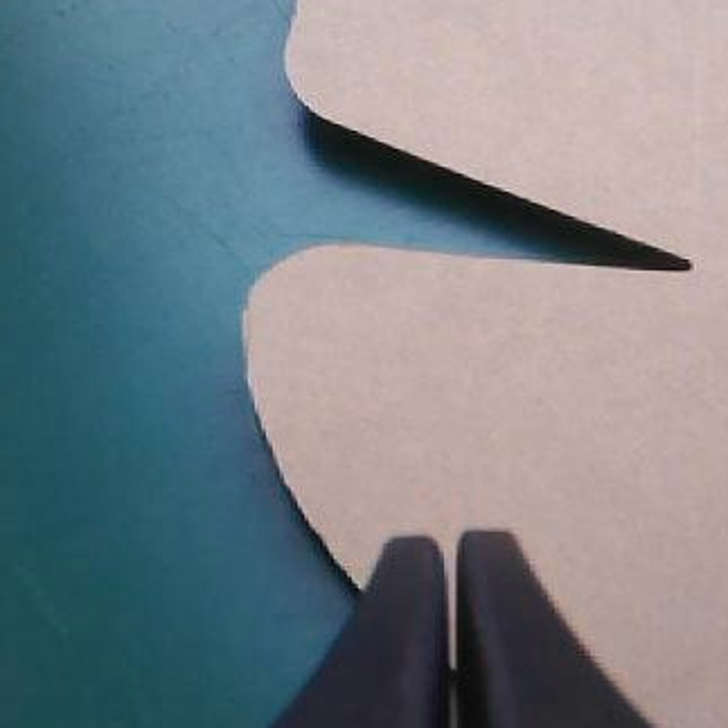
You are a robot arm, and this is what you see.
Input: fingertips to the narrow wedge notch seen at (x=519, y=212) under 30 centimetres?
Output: Yes
